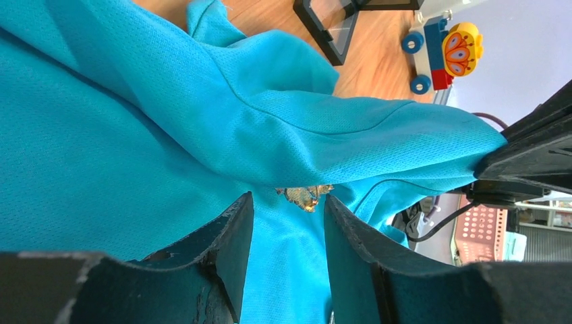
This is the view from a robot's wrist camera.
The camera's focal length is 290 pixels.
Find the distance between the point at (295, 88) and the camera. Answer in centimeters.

approximately 20 centimeters

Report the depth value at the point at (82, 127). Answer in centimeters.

approximately 12 centimeters

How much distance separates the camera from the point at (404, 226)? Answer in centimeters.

approximately 43 centimeters

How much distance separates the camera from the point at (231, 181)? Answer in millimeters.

approximately 176 millimeters

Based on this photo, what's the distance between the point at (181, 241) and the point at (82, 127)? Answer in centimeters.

approximately 7 centimeters

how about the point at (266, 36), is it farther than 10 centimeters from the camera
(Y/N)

Y

